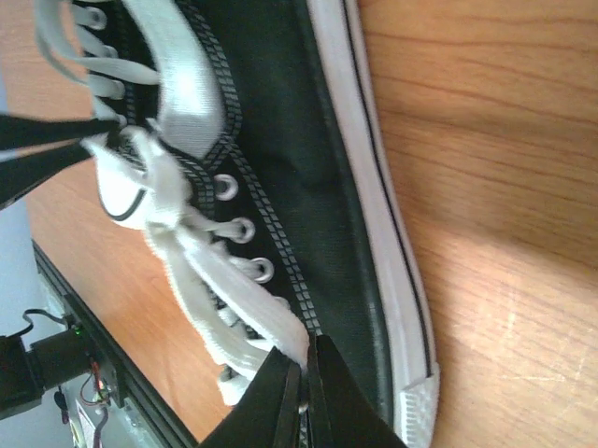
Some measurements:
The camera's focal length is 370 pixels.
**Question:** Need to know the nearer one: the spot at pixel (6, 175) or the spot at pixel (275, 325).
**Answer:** the spot at pixel (275, 325)

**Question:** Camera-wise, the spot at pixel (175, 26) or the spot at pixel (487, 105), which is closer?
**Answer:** the spot at pixel (487, 105)

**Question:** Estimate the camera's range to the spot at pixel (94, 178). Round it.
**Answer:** 0.34 metres

